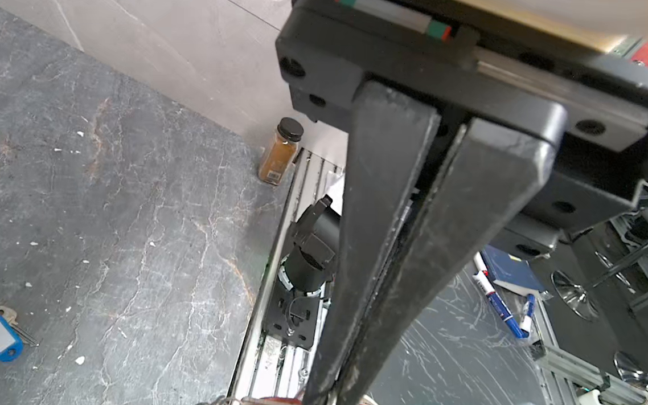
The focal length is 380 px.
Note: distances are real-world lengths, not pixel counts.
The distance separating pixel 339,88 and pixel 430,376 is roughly 54.5cm.
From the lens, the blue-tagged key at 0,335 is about 33.1cm away.
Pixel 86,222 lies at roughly 45.5cm from the camera.
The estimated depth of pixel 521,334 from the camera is 70.7cm.
